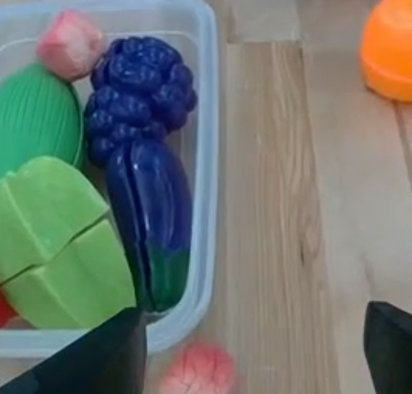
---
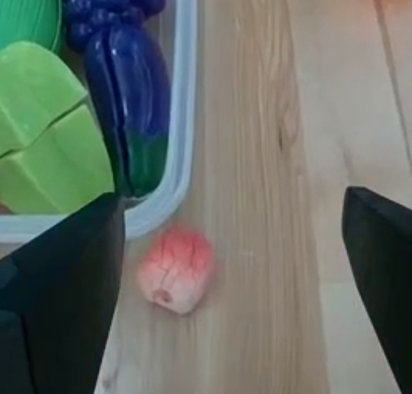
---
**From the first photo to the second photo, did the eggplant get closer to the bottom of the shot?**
no

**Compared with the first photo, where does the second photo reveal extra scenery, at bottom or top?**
bottom

